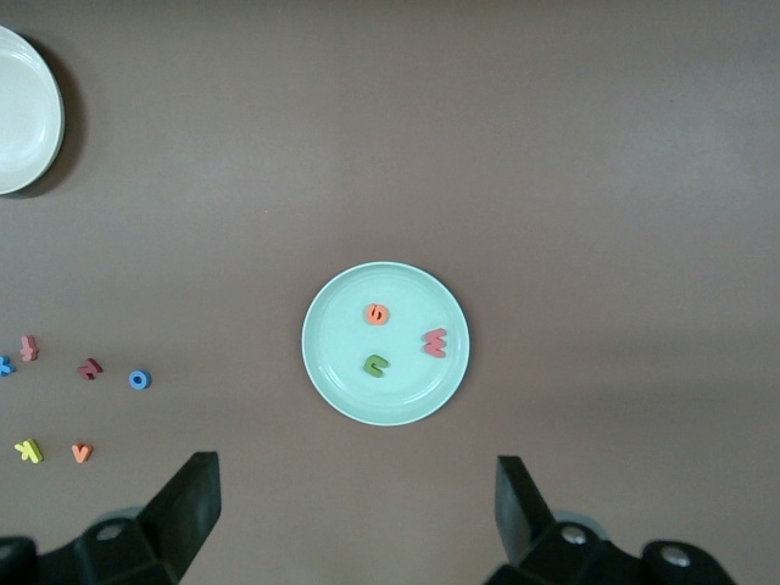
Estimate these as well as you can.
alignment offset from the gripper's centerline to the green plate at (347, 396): 4.1cm left and 11.5cm down.
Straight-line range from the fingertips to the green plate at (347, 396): 42.8cm.
